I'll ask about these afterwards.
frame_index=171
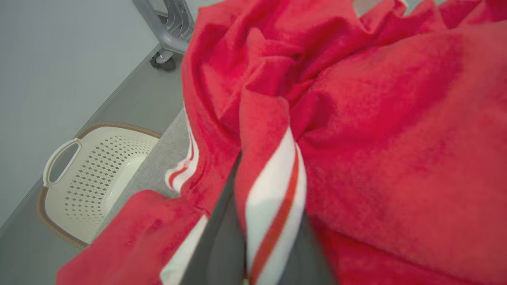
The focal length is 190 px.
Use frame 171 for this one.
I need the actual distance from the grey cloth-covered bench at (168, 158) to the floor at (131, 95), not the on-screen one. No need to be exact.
24 inches

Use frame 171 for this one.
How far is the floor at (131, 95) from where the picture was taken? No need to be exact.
26 inches

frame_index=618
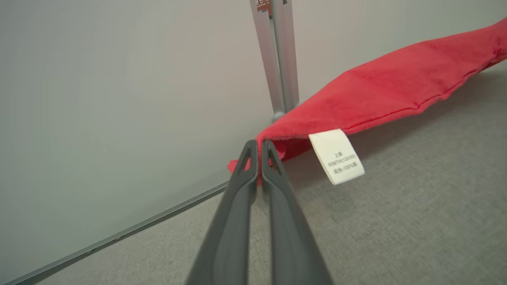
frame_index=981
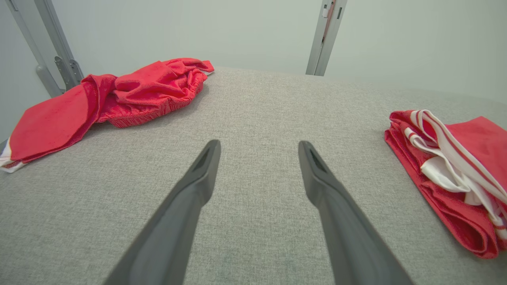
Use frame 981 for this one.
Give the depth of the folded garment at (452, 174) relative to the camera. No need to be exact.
8 inches

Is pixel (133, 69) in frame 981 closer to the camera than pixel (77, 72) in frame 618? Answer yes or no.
No

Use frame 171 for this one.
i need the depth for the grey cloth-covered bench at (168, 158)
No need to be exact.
7 inches

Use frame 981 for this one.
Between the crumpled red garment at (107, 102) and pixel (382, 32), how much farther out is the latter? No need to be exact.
17 inches

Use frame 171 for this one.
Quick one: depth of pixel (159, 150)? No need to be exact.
7 inches

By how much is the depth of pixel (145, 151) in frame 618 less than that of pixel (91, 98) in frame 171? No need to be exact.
5 inches

